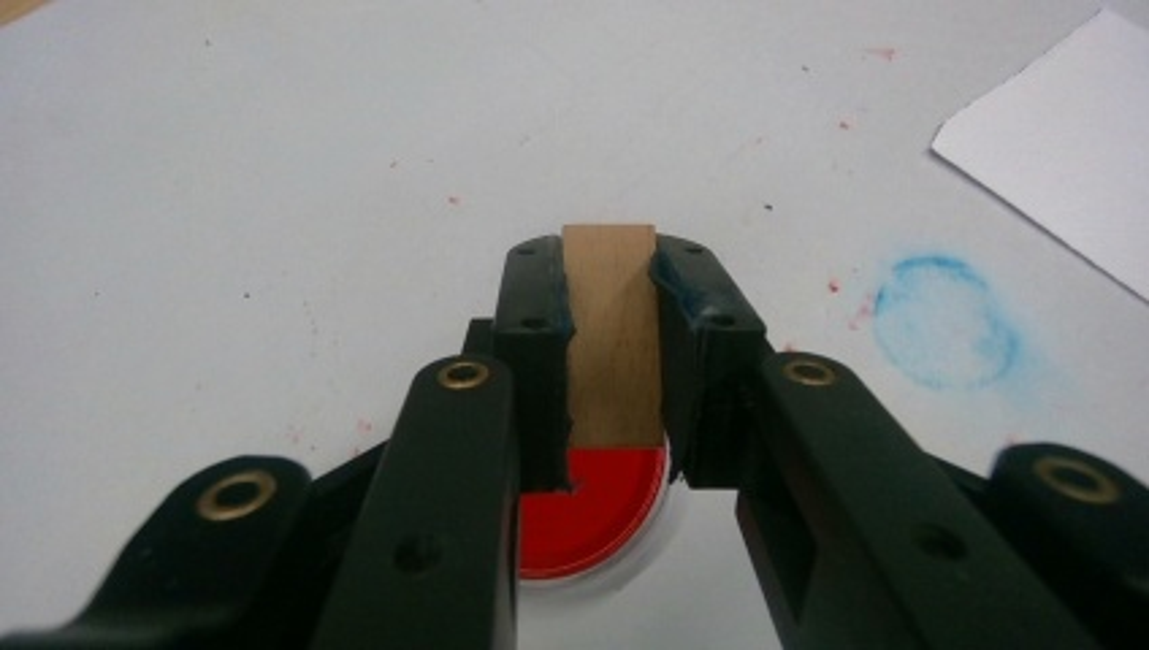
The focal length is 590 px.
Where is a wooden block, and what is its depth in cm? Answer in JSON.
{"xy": [611, 353], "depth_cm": 10.0}
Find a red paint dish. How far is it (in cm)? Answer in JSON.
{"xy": [581, 524], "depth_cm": 16.5}
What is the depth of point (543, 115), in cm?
24.0
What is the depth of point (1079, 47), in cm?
23.2
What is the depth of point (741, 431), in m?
0.085
